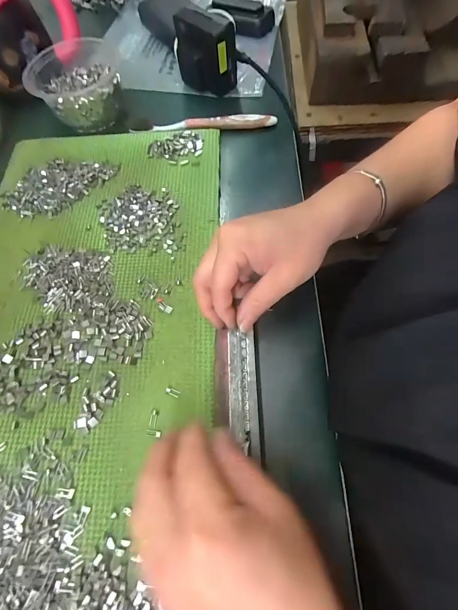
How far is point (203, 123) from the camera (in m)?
0.36
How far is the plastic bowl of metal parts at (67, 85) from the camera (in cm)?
37.0
